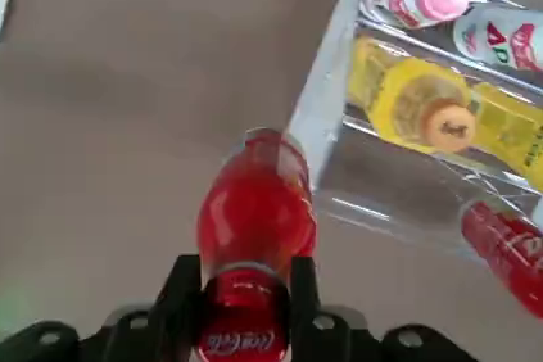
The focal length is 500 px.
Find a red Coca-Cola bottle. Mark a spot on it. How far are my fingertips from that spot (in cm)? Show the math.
Where the fingertips would meet: pixel (246, 281), depth ≈ 15.6 cm
Red Coca-Cola bottle: pixel (254, 225), depth ≈ 17.5 cm
Forward = object depth - fingertip depth = 17.5 - 15.6 = 1.9 cm
Right of the fingertips ≈ 0.2 cm
Down from the fingertips ≈ -1.4 cm
Total distance = √(forward² + right² + down²) = √(1.9² + 0.2² + (-1.4)²) = 2.4 cm
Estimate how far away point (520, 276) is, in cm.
34.4
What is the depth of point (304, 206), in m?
0.195
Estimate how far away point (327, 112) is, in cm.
43.6
